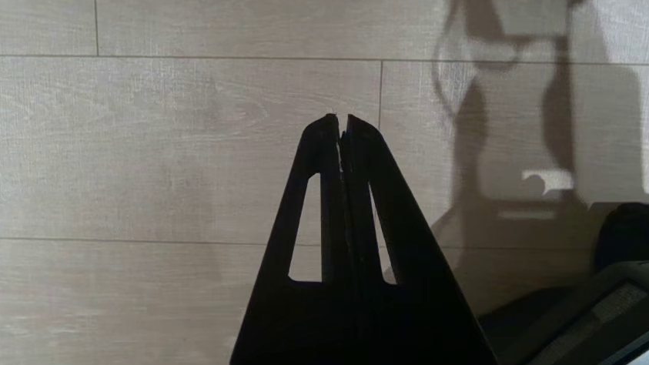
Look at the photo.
[request] distance from camera to the spot at x=322, y=82? Answer in a sentence.
[reply] The depth at the spot at x=322, y=82 is 19.8 inches.
[request] What's the 3D distance the spot at x=322, y=82 to the spot at x=65, y=119? Answer in a sentence.
[reply] In the real scene, the spot at x=322, y=82 and the spot at x=65, y=119 are separated by 10.7 inches, point to point.
[request] What depth does the camera see the spot at x=607, y=37 at? Answer in a sentence.
[reply] Measured from the camera, the spot at x=607, y=37 is 19.8 inches away.
[request] please estimate depth for the spot at x=65, y=119
Answer in a sentence.
[reply] The z-distance from the camera to the spot at x=65, y=119 is 19.9 inches.
[request] The spot at x=419, y=70: more than 10 inches from the lens or not? (yes/no)
[reply] yes
[request] distance camera the spot at x=119, y=128
Answer in a sentence.
[reply] Looking through the camera, the spot at x=119, y=128 is about 20.0 inches away.
[request] Along the viewing direction, how far away is the spot at x=55, y=128? Answer in a sentence.
[reply] From where the picture was taken, the spot at x=55, y=128 is about 19.9 inches away.
